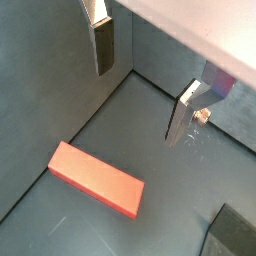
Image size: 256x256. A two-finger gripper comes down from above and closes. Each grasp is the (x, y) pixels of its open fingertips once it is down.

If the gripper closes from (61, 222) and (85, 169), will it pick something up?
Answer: No

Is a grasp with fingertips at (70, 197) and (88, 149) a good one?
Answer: Yes

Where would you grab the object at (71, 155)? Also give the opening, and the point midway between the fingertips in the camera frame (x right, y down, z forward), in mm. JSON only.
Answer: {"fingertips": [[86, 204], [104, 159]], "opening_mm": 63, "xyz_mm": [-47, 64, 259]}

